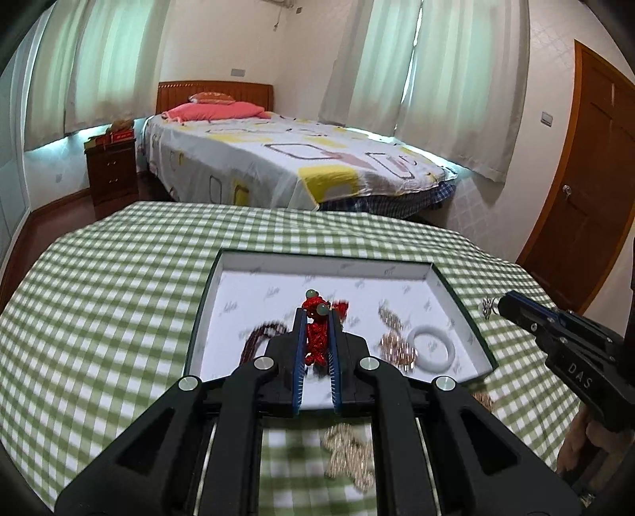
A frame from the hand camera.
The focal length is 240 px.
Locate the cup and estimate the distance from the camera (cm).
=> The camera can't see the cup from here.
